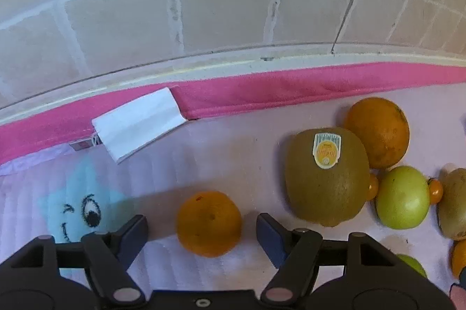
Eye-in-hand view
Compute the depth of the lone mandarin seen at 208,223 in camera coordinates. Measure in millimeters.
141 mm
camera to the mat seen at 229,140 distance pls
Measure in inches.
8 in
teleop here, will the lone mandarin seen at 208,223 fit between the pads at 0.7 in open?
no
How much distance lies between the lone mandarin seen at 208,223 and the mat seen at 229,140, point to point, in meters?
0.07 m
